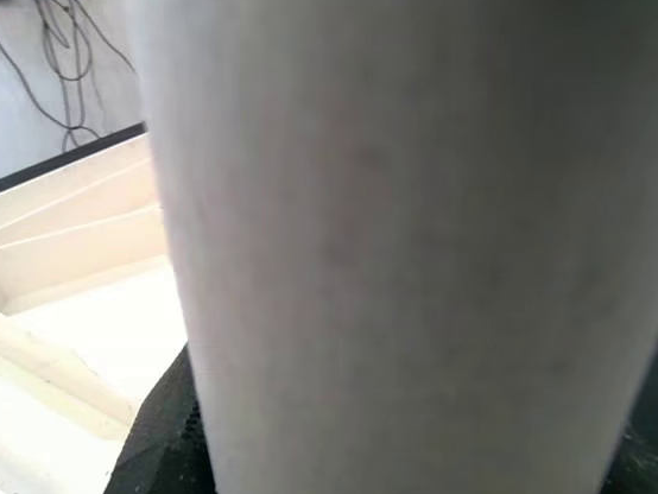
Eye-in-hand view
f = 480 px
What is the distance between the camera and point column 453, row 360?
(A) 0.087 m
(B) 0.056 m
(C) 0.135 m
(D) 0.210 m

B

Straight-line distance, point column 396, row 384 to point column 195, row 417?
(A) 0.029 m
(B) 0.016 m

A

More than 0.14 m between the camera and point column 159, row 415?
(A) No
(B) Yes

A

I want to know how far point column 246, row 344 is from the camera.
(A) 0.027 m
(B) 0.089 m
(C) 0.060 m
(D) 0.040 m

C

Quick one: depth of point column 283, row 50?
(A) 0.021 m
(B) 0.010 m
(C) 0.045 m

C

Would you say point column 195, row 417 sits under 0.05 m away from the camera?
(A) No
(B) Yes

A

